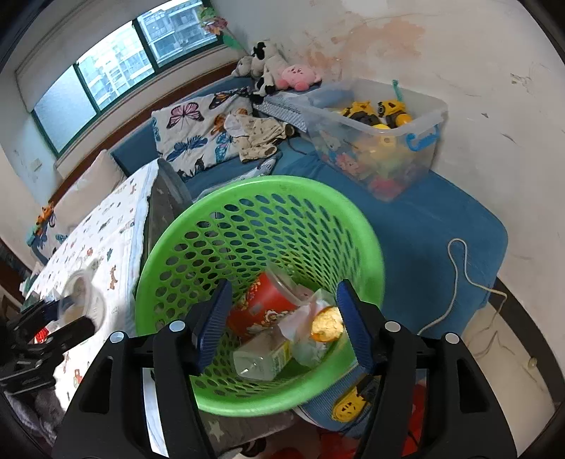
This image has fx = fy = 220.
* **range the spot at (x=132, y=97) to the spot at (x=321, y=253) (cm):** 202
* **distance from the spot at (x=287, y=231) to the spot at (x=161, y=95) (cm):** 189
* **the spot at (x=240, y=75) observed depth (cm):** 106
